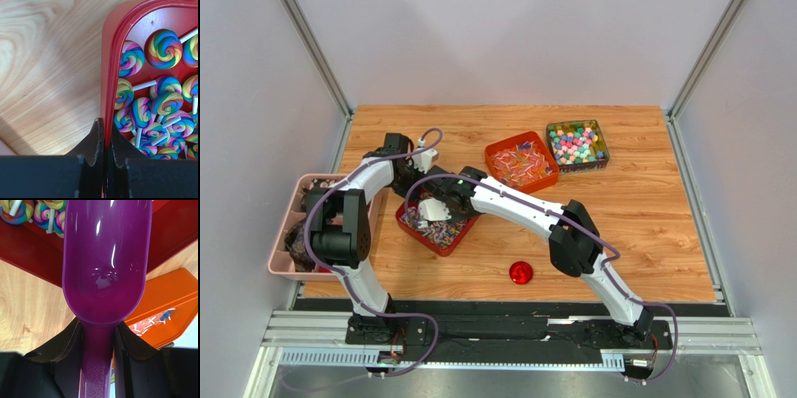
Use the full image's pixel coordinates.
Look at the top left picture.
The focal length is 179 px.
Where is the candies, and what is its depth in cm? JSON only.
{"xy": [166, 103], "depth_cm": 14.6}
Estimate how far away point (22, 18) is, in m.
0.139
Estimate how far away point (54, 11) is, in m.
0.137
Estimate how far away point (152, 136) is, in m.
0.162
